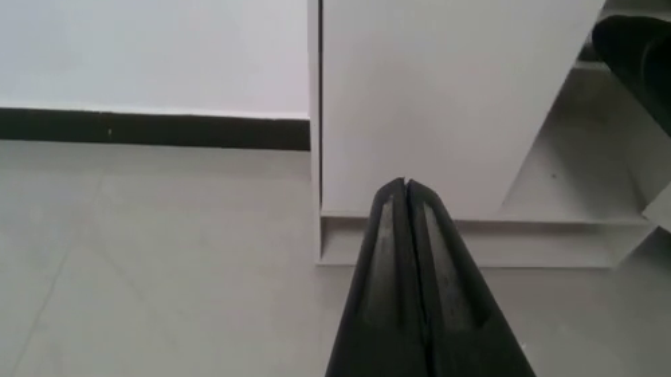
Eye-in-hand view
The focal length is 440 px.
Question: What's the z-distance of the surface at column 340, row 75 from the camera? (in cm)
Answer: 35.9

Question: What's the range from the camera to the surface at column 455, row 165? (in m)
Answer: 0.437

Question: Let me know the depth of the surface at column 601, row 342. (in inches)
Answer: 21.0

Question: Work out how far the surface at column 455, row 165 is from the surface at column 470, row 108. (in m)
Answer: 0.072

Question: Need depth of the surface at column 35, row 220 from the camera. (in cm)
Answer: 61.8

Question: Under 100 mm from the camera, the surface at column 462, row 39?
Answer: No.

